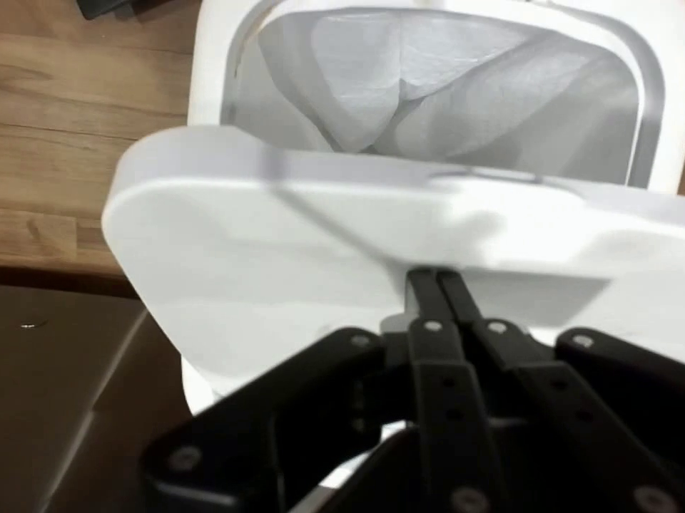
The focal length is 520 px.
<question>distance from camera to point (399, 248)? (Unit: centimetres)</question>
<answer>It's 16.6 cm away.</answer>
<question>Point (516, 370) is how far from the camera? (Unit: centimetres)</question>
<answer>The camera is 10.5 cm from point (516, 370).</answer>
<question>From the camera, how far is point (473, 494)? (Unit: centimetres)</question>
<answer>Close to 7.0 cm.</answer>
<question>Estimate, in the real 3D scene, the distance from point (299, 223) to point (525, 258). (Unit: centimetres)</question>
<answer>Roughly 7.2 cm in a straight line.</answer>
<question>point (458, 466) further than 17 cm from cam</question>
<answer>no</answer>
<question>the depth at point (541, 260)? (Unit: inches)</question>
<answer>It's about 6.5 in away.</answer>
